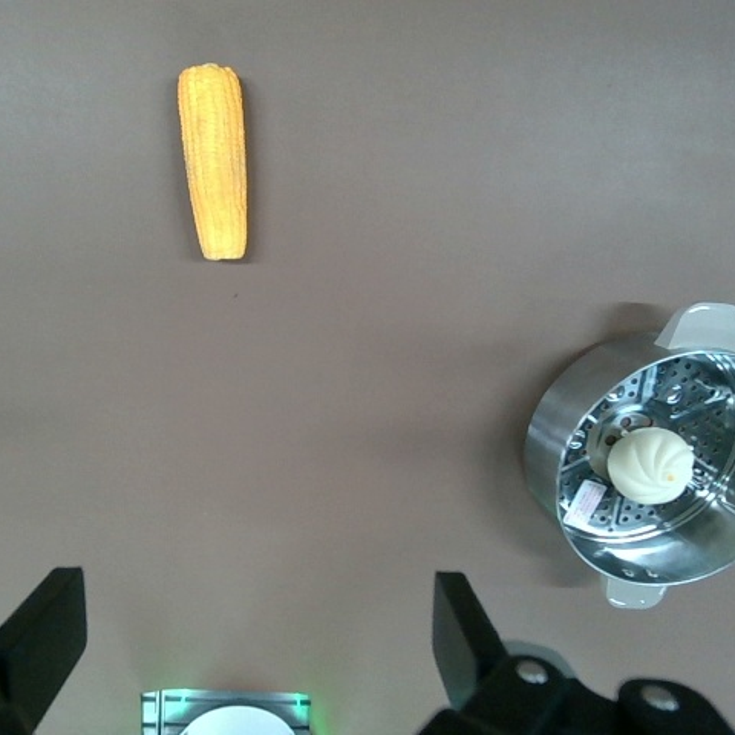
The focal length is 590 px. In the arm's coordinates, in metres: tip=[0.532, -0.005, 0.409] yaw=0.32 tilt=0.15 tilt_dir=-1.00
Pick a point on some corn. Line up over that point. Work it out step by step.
Corn: at (210, 91)
Spot straight below the gripper: (271, 321)
Error right in the picture: about -0.042 m
Error up in the picture: about 0.193 m
Picture right, in the arm's axes = (cos(yaw), sin(yaw)) = (cos(0.32), sin(0.32)) = (0.949, 0.315)
Picture up, in the arm's axes = (-sin(yaw), cos(yaw)) = (-0.315, 0.949)
Move = error right * picture right + error up * picture up = -0.042 * (0.949, 0.315) + 0.193 * (-0.315, 0.949) = (-0.101, 0.170) m
Goal = tip + move = (0.532, -0.005) + (-0.101, 0.170) = (0.431, 0.165) m
Length of the move = sqrt((-0.101)^2 + 0.170^2) = 0.198 m
Lined up before the move (within 0.02 m)? 0.198 >= 0.02, so no
